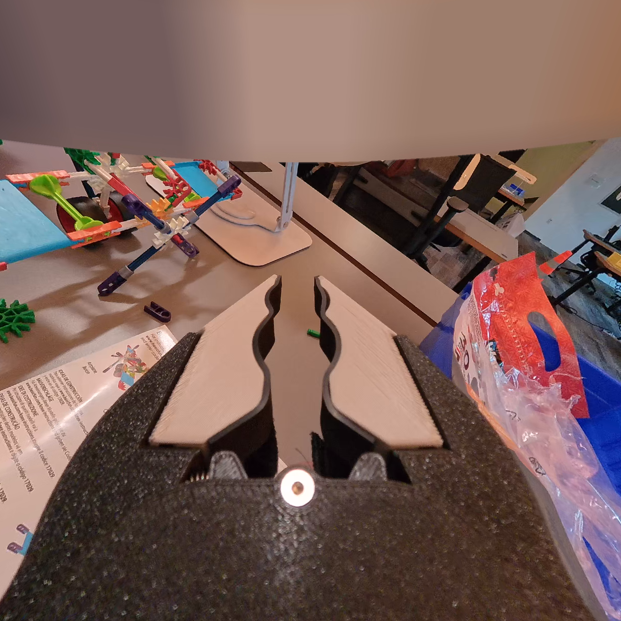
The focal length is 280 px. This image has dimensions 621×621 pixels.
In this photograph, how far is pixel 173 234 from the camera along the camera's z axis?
0.781ft

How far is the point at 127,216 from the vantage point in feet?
0.916

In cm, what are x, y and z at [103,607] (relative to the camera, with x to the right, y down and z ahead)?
(-2.8, 4.0, 3.8)

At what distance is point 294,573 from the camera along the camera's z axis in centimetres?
4.2

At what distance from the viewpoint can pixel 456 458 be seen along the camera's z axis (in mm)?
62

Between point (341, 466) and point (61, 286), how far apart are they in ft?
0.901

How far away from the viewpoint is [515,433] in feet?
0.760

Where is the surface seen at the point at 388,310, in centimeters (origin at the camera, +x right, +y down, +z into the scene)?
(11.5, 0.0, 42.0)

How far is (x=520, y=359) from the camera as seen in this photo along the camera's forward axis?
0.318 metres

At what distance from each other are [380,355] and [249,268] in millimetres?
291

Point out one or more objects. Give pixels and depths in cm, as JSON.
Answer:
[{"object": "plastic bag", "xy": [527, 354], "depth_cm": 31.9}]

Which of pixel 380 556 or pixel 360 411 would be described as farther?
pixel 360 411

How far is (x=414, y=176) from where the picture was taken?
1277 millimetres

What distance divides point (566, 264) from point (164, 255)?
630.5cm

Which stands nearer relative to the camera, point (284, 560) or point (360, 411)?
point (284, 560)

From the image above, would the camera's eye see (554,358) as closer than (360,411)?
No

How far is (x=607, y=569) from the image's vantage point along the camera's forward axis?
7.90 inches

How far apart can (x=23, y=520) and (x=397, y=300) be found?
17.27 inches
